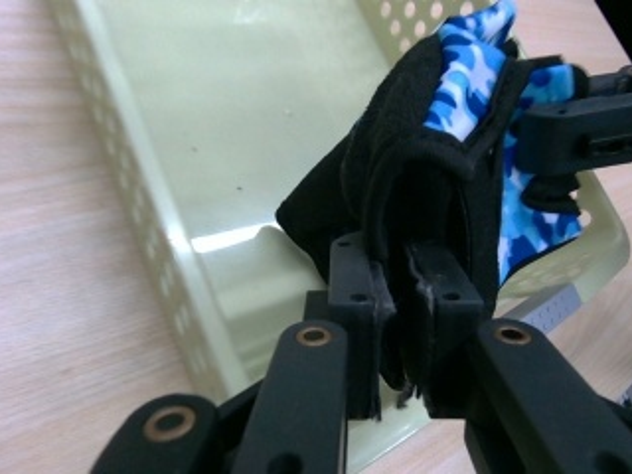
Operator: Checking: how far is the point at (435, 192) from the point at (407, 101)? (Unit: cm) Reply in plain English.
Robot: Around 2.1 cm, point to point.
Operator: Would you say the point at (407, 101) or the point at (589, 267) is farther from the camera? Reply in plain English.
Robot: The point at (589, 267) is the farther one.
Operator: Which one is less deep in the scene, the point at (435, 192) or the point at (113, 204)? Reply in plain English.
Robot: I'd say the point at (435, 192).
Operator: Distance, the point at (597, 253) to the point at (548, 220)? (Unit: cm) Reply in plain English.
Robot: Around 7.4 cm.
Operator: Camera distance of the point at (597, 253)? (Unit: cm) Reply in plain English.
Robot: The depth is 19.9 cm.
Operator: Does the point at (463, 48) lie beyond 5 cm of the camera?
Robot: yep
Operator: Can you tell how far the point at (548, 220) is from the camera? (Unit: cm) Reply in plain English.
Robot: Close to 15.0 cm.
